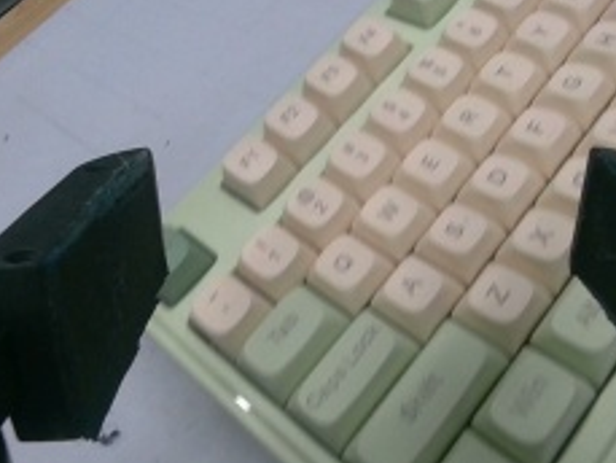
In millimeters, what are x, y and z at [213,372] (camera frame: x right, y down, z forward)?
(-24, 37, 155)

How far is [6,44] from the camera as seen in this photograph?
39.7 cm

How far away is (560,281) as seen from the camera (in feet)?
0.442

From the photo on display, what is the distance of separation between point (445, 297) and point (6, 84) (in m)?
0.297

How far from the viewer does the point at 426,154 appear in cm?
16.3

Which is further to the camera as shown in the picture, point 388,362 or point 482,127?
point 482,127

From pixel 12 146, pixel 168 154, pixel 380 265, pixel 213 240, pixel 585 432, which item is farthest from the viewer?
pixel 12 146

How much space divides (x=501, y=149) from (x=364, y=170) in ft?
0.126

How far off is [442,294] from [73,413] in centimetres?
8.9

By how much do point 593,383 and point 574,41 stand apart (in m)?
0.104

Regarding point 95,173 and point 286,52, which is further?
point 286,52

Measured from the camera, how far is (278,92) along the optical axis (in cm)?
25.0

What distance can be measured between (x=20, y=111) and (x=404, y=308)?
0.851 ft

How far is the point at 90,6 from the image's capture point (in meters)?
0.352

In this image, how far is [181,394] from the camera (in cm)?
18.6

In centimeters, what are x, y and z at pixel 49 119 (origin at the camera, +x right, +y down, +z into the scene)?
(-13.0, -5.6, 30.1)

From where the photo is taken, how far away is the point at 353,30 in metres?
0.191

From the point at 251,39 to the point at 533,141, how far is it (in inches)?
6.56

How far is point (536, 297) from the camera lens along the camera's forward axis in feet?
0.434

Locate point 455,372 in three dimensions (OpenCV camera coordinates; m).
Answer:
(0.033, 0.031, 0.129)

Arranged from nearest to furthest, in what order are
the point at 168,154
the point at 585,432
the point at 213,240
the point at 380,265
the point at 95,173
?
the point at 95,173 < the point at 585,432 < the point at 380,265 < the point at 213,240 < the point at 168,154

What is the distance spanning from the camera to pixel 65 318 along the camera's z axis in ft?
0.247
